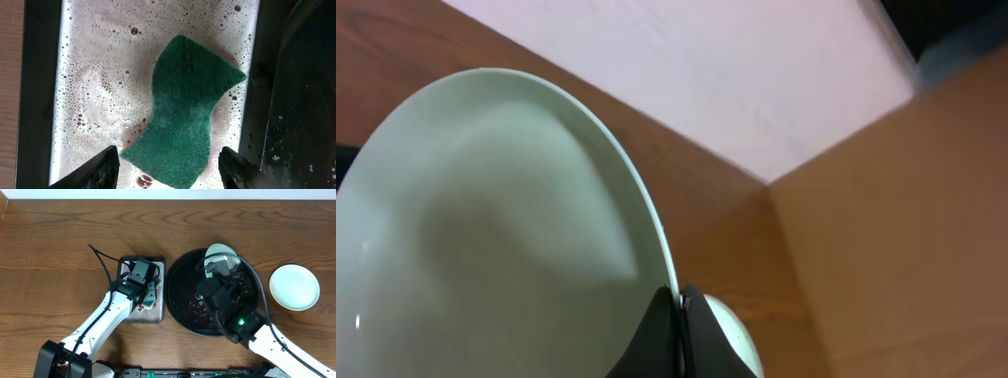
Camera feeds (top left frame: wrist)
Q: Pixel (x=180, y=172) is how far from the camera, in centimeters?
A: 13.9 cm
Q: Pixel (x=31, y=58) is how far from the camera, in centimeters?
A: 12.7 cm
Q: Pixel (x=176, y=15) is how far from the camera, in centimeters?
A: 15.1 cm
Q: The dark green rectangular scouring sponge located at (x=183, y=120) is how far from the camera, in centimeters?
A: 13.7 cm
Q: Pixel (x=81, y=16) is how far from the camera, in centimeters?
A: 14.9 cm
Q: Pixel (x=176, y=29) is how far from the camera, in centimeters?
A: 15.2 cm
